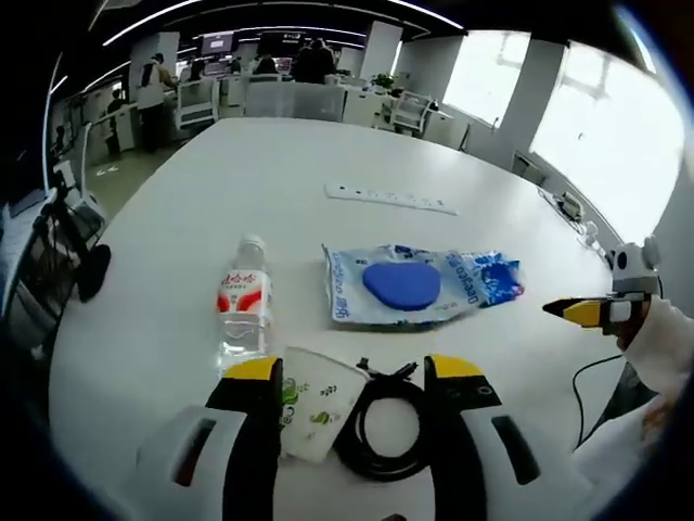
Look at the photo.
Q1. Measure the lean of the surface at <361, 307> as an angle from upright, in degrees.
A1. 81

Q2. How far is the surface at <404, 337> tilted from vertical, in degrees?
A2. 90

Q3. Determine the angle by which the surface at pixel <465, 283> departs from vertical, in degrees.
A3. 57

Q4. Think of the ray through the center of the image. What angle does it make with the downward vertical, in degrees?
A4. 44

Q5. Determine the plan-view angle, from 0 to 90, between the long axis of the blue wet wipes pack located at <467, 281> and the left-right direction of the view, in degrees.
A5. 7

